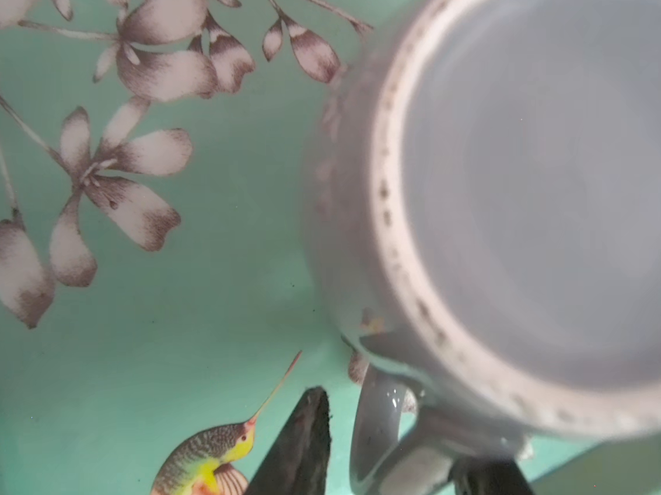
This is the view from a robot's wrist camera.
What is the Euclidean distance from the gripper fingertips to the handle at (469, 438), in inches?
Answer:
1.5 in.
